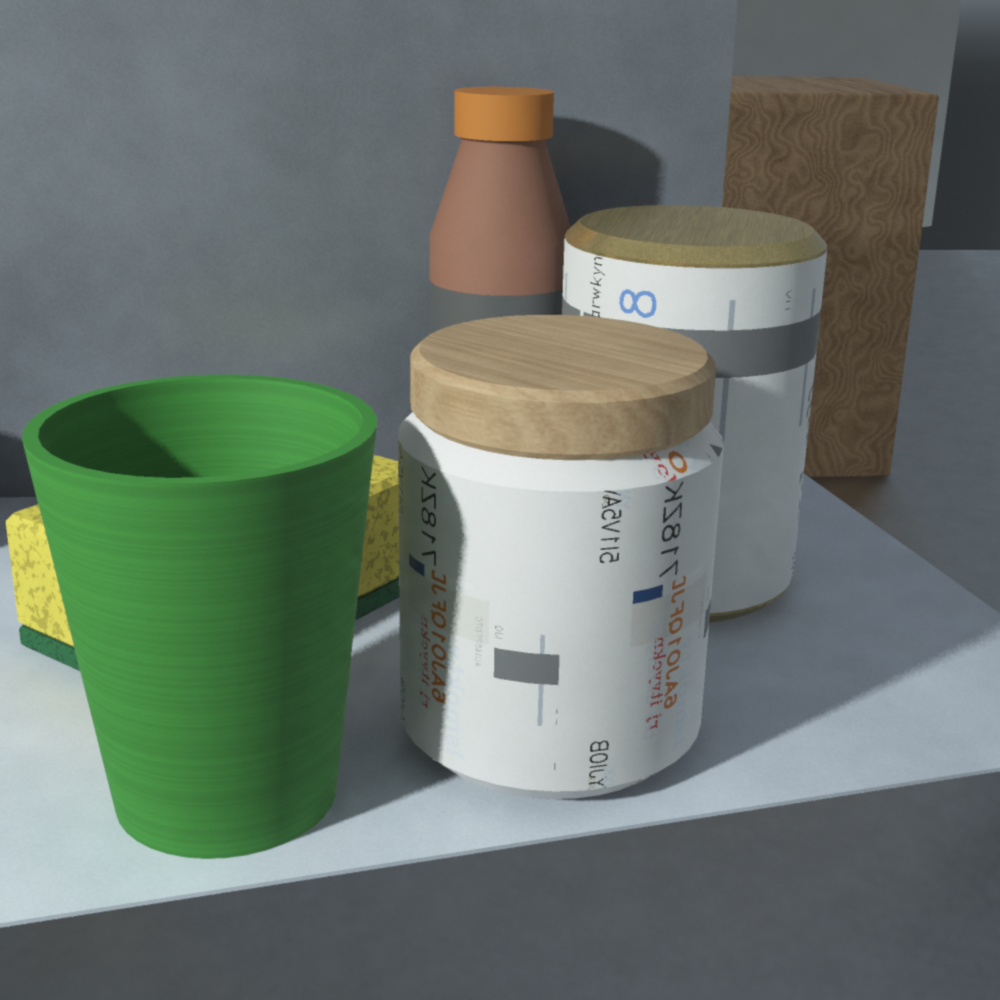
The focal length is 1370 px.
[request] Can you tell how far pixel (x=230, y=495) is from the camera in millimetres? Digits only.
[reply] 252
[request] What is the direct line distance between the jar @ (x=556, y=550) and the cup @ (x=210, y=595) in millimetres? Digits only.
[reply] 72
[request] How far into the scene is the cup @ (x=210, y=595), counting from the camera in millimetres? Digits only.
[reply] 261
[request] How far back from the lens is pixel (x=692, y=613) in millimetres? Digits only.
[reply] 308
